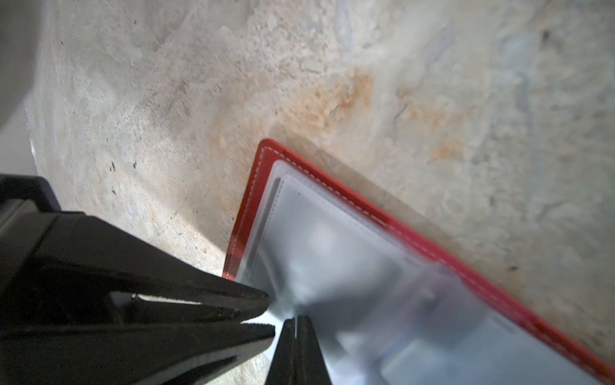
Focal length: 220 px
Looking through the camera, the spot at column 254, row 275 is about 12 centimetres away.
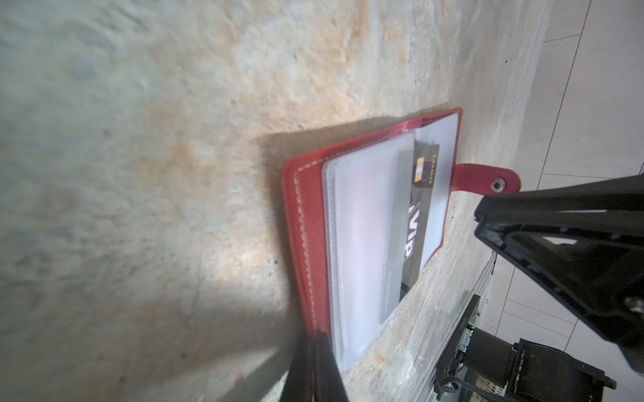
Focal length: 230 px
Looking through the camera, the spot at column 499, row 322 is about 67 centimetres away.
